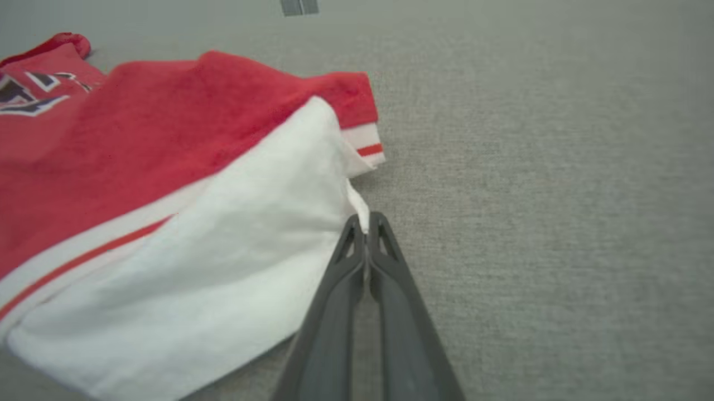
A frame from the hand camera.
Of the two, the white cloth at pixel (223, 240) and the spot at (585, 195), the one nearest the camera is the white cloth at pixel (223, 240).
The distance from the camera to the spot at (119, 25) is 61.5cm.
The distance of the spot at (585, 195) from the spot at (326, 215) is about 10.6cm.
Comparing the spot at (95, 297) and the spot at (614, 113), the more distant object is the spot at (614, 113).
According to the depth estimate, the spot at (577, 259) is 9.8cm from the camera.
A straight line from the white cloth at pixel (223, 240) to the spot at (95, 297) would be 4.1cm long.
